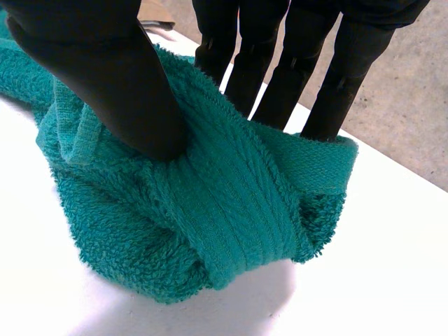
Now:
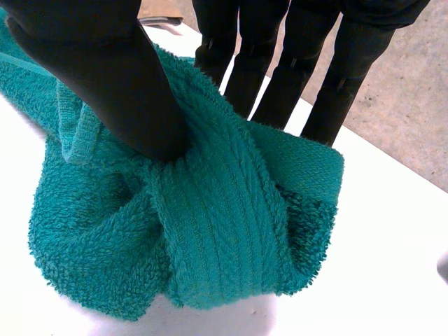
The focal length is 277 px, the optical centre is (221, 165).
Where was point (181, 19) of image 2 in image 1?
[173, 24]
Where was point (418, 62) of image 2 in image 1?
[412, 62]
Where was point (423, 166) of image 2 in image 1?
[421, 166]
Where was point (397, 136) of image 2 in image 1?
[394, 136]
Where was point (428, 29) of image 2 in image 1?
[420, 28]
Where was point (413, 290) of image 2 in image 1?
[433, 289]
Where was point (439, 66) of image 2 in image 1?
[433, 65]
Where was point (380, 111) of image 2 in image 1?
[376, 112]
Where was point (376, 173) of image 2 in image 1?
[378, 173]
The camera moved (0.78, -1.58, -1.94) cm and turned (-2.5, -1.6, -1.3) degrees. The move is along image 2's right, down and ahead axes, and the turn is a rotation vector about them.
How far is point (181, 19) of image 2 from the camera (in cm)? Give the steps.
In image 1: (173, 24)
Lens distortion: small
With the camera's turn undone = (173, 24) rotated by (2.5, 1.6, 1.3) degrees = (183, 8)
Parallax in y = 8 - 19 = -11 px
Pixels from centre = 8 - 165 = -157 px
Depth = (focal length * move down - pixels from centre * move ahead) / parallax = (277 * (-1.58) - (-157) * (-1.94)) / (-11) = (-437.66 - 304.58) / (-11) = -742.24 / (-11) = 67.5 cm
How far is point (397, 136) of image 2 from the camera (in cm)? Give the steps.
In image 1: (394, 136)
Lens distortion: small
With the camera's turn undone = (394, 136) rotated by (2.5, 1.6, 1.3) degrees = (407, 127)
Parallax in x = 407 - 397 = 10 px
Pixels from centre = 407 - 221 = 186 px
Depth = (focal length * move right - pixels from centre * move ahead) / parallax = (277 * 0.78 - 186 * (-1.94)) / 10 = (216.06 - (-360.84)) / 10 = 576.9 / 10 = 57.7 cm
